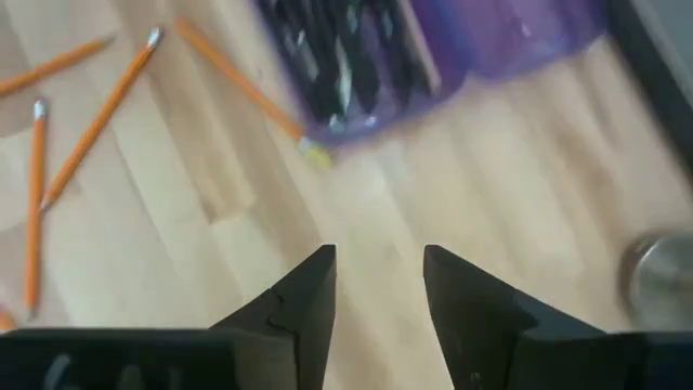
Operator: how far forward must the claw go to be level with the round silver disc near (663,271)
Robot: 6.0 inches in the pointing direction.
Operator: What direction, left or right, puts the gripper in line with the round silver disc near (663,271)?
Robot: That's right.
